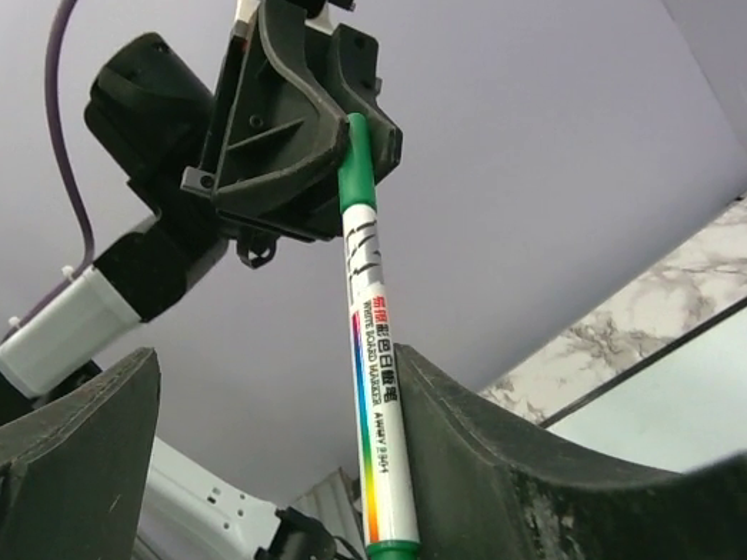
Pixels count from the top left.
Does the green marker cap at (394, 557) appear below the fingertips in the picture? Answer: Yes.
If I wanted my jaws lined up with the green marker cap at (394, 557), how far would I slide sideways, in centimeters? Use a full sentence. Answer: The lateral shift required before the jaws line up with the green marker cap at (394, 557) is 2.4 cm to the right.
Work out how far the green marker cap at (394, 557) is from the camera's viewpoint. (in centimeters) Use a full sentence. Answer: Along the camera's viewing axis, the green marker cap at (394, 557) is 10.2 cm out.
